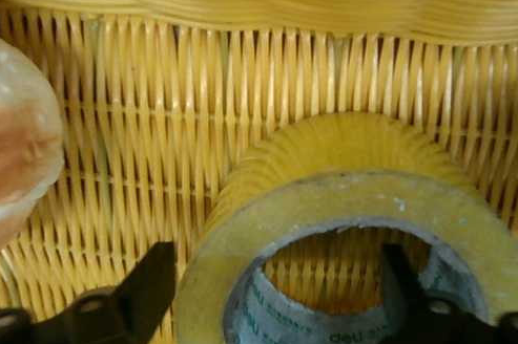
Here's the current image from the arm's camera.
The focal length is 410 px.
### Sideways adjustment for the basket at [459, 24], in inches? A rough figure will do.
right 2 inches

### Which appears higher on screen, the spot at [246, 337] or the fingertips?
the fingertips

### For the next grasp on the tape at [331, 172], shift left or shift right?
right

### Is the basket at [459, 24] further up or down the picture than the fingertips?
up

